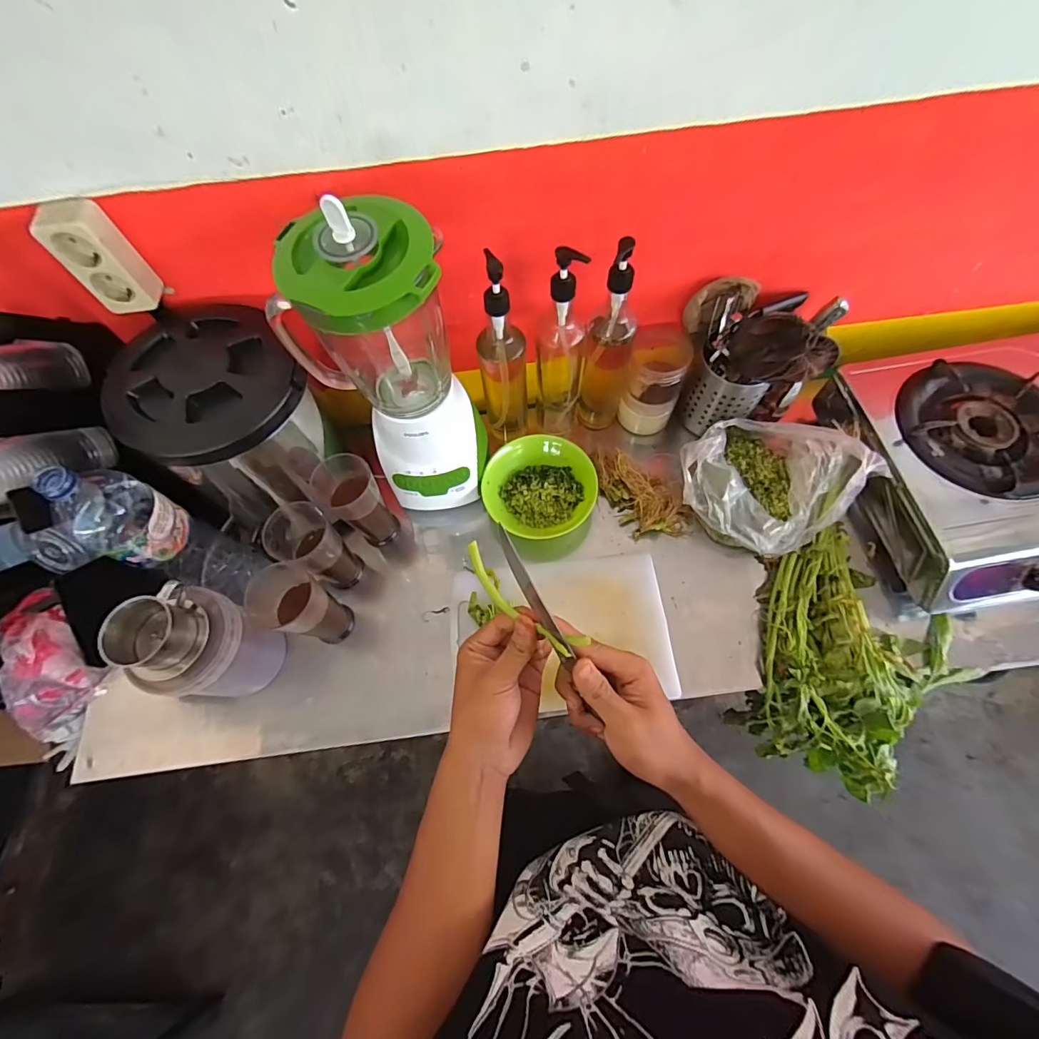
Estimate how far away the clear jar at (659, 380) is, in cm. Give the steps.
Edge pixels: (670, 324), (641, 437)
Physical size ≈ 18.5 cm
Size in the image = √((670 - 641)² + (437 - 324)²) = 117 px
Focal length ≈ 470 px
Depth = focal length · physical size / size in the image = 470 · 18.5 / 117 = 74.3 cm
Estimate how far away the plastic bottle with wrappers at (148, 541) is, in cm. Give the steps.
Edge pixels: (34, 532), (260, 572)
Physical size ≈ 28.7 cm
Size in the image = √((260 - 34)² + (572 - 532)²) = 230 px
Depth = focal length · physical size / size in the image = 470 · 28.7 / 230 = 58.6 cm
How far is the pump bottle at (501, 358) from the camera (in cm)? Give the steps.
Edge pixels: (487, 249), (500, 446)
Physical size ≈ 28.1 cm
Size in the image = √((500 - 487)² + (446 - 249)²) = 197 px
Depth = focal length · physical size / size in the image = 470 · 28.1 / 197 = 67.0 cm
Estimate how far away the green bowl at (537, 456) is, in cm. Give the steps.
Edge pixels: (539, 433), (540, 561)
Physical size ≈ 19.3 cm
Size in the image = √((540 - 539)² + (561 - 433)²) = 128 px
Depth = focal length · physical size / size in the image = 470 · 19.3 / 128 = 70.9 cm
